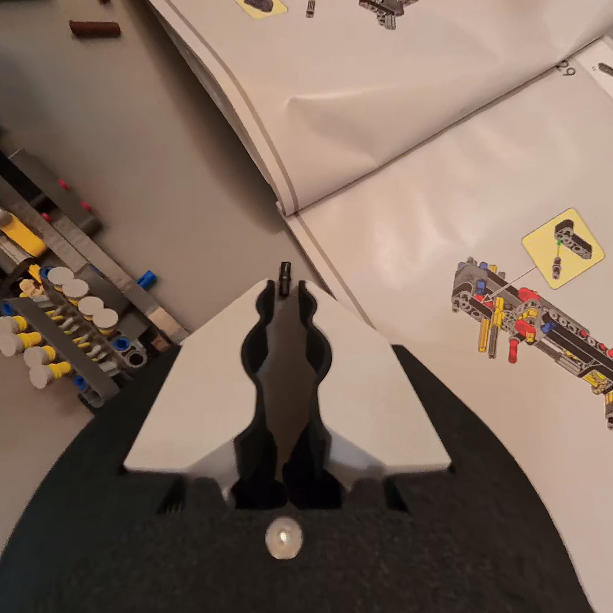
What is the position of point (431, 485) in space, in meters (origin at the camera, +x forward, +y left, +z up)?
(0.061, -0.023, -0.034)

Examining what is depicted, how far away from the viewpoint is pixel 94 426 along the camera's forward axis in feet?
0.223

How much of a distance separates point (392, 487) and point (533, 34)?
8.48 inches

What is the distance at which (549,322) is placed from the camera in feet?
0.510

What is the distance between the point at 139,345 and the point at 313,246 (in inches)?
3.51

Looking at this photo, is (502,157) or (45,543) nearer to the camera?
(45,543)

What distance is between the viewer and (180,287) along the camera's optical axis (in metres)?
0.152

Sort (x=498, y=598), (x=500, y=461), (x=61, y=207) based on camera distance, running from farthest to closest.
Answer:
(x=61, y=207)
(x=500, y=461)
(x=498, y=598)

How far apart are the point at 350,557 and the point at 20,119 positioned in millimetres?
233

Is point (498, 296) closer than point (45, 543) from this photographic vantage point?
No

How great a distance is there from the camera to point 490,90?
160mm

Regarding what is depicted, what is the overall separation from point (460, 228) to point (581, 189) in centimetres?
6.3

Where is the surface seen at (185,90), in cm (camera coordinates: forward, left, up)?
(16.7, 6.4, 11.2)

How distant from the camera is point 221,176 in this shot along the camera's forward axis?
6.35 inches

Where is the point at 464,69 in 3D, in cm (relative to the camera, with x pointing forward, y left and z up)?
(15.7, -7.2, 10.9)

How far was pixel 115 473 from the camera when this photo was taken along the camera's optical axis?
0.195ft

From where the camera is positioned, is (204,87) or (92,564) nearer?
(92,564)

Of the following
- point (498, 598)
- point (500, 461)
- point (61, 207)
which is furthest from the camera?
point (61, 207)

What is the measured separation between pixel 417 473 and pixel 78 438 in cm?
7.1

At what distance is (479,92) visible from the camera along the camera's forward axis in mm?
159

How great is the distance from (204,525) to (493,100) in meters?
0.208

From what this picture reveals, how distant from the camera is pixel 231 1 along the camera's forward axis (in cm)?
15.7

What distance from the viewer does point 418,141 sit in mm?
159
